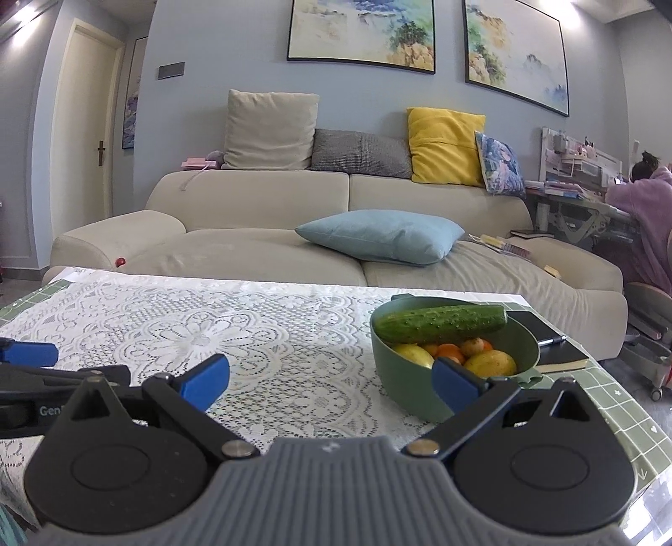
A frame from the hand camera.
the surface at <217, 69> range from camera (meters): 1.34
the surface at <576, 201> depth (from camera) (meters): 1.06
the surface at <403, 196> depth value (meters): 1.39
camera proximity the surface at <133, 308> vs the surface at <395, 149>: surface at <133, 308>
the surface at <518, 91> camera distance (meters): 1.36
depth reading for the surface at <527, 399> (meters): 0.07
